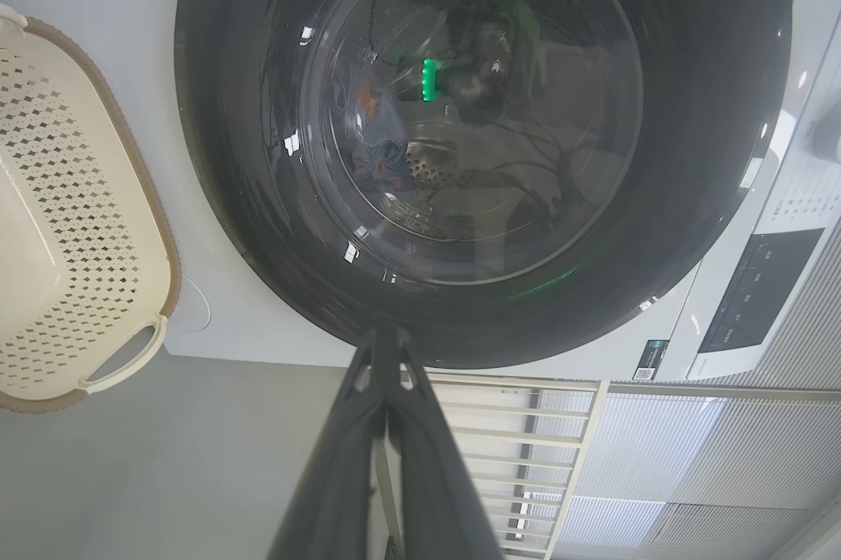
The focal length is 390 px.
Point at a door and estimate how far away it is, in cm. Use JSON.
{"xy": [677, 203], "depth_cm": 29.8}
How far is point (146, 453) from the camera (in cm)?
52.8
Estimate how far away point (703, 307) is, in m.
0.374
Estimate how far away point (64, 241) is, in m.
0.417
